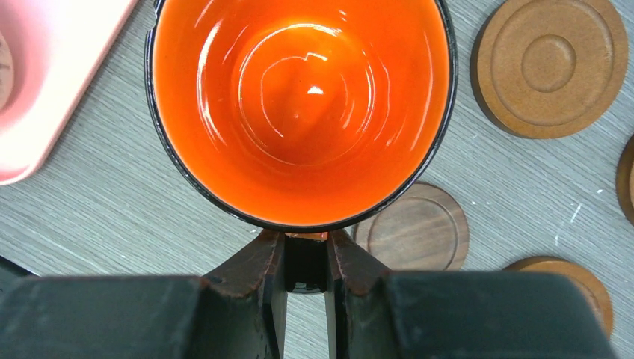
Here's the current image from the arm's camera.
* **true distance the surface at column 604, row 43 to the empty orange mug @ column 299, row 105:** 24 cm
* **the surface at column 355, row 115 distance from viewpoint:** 14 cm
* **depth reading for the empty orange mug @ column 299, row 105:** 14 cm
* **the surface at column 389, row 129 z distance from camera:** 12 cm
